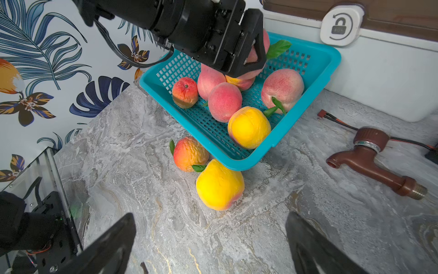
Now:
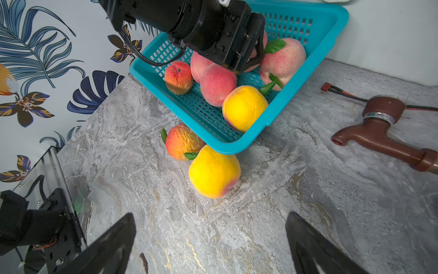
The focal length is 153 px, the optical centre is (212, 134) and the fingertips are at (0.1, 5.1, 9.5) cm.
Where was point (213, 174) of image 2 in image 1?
[221, 187]
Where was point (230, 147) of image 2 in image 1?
[239, 164]
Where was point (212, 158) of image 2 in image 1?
[220, 172]
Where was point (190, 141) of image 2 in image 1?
[197, 154]
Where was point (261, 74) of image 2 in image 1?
[263, 96]
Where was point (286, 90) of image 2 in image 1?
[289, 116]
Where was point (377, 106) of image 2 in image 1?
[366, 136]
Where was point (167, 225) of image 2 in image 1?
[169, 235]
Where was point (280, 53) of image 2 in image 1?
[286, 82]
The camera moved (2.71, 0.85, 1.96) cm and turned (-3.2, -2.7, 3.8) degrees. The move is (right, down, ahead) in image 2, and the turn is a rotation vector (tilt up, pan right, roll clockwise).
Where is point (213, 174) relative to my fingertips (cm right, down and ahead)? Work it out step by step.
Same point in image 1: (221, 187)
Lens distortion: small
Without the rotation = (221, 187) rotated by (3.2, 2.7, -3.8) degrees = (231, 177)
Parallax in x = 231 − 213 = 18 px
Pixels from centre = 231 − 212 = 19 px
Depth = (focal length × move right − pixels from centre × move ahead) ÷ parallax = (153 × 2.71 − 19 × 1.96) ÷ 18 = (414.63 − 37.24) ÷ 18 = 377.39 ÷ 18 = 21.0 cm
Right of the camera ≈ 0.2 cm
Down from the camera ≈ 5.1 cm
From the fingertips = (right, down, depth) − fingertips = (0.2, 5.1, 21.0) − (0.1, 5.1, 9.5) = (0.1, 0.0, 11.5) cm
Between the fingers? no
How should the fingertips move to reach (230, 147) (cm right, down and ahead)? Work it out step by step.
Same point in image 1: (239, 164)
Lens distortion: small
Without the rotation = (239, 164) rotated by (3.2, 2.7, -3.8) degrees = (248, 153)
Parallax in x = 248 − 230 = 18 px
Pixels from centre = 248 − 212 = 36 px
Depth = (focal length × move right − pixels from centre × move ahead) ÷ parallax = (153 × 2.71 − 36 × 1.96) ÷ 18 = (414.63 − 70.56) ÷ 18 = 344.07 ÷ 18 = 19.1 cm
Right of the camera = (x − centre x) × depth ÷ focal length = (230 − 212) × 19.1 ÷ 153 = 2.2 cm
Down from the camera = (y − centre y) × depth ÷ focal length = (147 − 134) × 19.1 ÷ 153 = 1.6 cm
From the fingertips = (right, down, depth) − fingertips = (2.2, 1.6, 19.1) − (0.1, 5.1, 9.5) = (2.1, -3.5, 9.6) cm
Between the fingers? no
